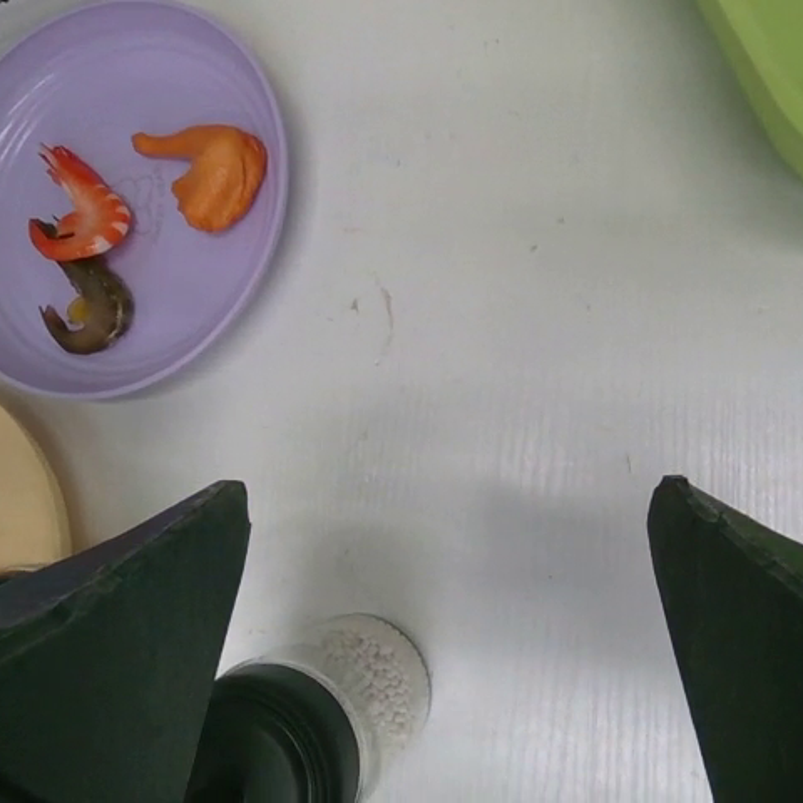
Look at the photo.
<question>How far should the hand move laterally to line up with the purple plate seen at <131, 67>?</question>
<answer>16.4 centimeters to the left</answer>
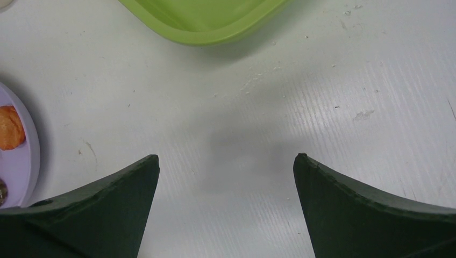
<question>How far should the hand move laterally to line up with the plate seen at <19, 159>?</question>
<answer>25.7 centimeters to the left</answer>
